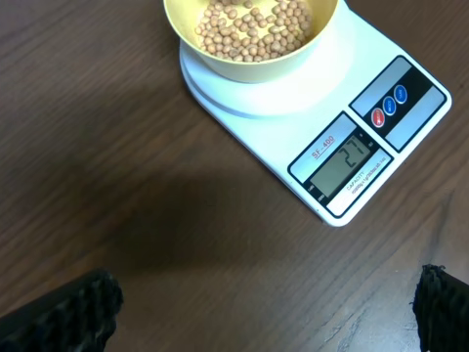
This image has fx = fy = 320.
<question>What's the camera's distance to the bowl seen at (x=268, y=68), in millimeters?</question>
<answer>204 millimeters</answer>
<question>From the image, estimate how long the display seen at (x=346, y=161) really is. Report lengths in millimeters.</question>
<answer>52 millimeters</answer>
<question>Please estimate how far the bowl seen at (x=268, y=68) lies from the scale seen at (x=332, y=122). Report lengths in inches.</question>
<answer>2.9 inches</answer>
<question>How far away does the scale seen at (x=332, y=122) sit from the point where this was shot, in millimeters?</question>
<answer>252 millimeters</answer>
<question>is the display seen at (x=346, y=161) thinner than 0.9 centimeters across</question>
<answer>nope</answer>
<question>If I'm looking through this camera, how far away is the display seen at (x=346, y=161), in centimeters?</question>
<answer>24.6 centimeters</answer>
